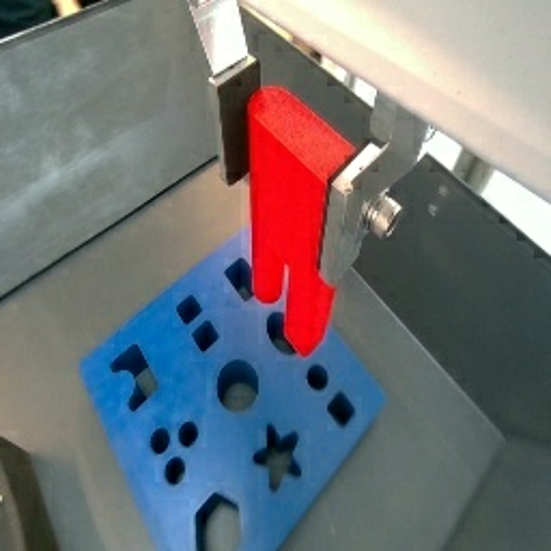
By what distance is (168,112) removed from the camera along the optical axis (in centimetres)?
52.0

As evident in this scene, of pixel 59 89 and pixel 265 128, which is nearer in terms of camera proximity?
pixel 265 128

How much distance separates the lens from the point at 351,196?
4.12 inches

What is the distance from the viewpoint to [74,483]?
1.127 feet

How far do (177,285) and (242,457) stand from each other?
0.542 feet

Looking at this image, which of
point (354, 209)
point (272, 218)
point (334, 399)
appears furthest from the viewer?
point (334, 399)

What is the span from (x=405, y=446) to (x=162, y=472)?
25.6 cm

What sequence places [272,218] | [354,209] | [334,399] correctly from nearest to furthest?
1. [354,209]
2. [272,218]
3. [334,399]

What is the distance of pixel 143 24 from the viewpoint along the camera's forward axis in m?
0.50

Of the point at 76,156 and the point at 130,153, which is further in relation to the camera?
the point at 130,153

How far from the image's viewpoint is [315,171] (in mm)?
115

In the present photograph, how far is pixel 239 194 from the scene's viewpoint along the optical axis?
0.53 metres

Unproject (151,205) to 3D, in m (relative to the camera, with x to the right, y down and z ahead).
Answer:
(-0.179, -0.080, 0.511)

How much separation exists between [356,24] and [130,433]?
325mm

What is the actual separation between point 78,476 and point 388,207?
0.38m

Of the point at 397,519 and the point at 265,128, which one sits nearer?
the point at 265,128

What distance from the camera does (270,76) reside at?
496 mm

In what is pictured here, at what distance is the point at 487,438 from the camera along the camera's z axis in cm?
37.3

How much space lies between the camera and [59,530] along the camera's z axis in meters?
0.33

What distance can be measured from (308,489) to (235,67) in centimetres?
27.3

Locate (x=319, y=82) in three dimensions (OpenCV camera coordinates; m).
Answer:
(0.063, -0.182, 0.422)

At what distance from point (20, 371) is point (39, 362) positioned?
0.84 inches

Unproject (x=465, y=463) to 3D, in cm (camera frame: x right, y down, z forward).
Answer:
(21.3, 15.3, 36.0)
